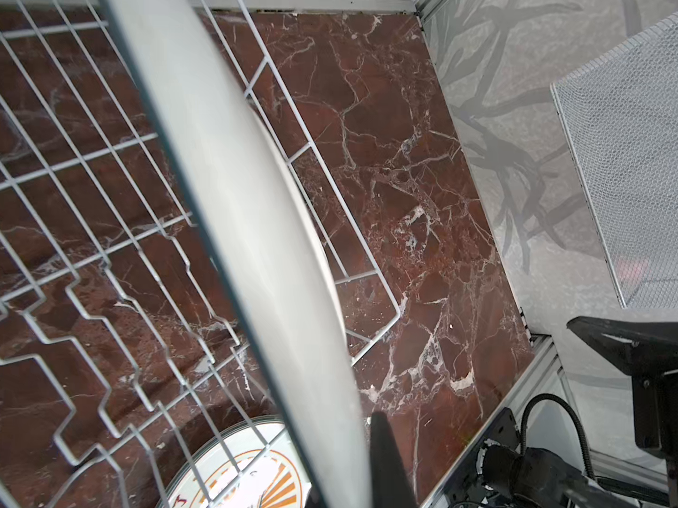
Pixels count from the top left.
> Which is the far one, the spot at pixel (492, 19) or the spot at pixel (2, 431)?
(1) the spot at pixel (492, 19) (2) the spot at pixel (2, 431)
(1)
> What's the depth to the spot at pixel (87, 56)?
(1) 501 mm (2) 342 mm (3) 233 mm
(2)
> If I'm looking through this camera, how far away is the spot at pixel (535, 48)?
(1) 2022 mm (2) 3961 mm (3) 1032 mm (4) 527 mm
(4)
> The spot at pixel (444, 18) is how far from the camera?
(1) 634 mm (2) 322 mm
(1)
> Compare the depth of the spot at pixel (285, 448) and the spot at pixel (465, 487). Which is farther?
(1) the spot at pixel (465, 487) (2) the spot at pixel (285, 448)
(1)
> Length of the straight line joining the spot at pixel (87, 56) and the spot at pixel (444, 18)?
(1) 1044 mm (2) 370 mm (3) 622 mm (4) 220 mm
(3)
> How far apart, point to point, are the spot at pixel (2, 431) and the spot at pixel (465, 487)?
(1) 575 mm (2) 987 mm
(1)
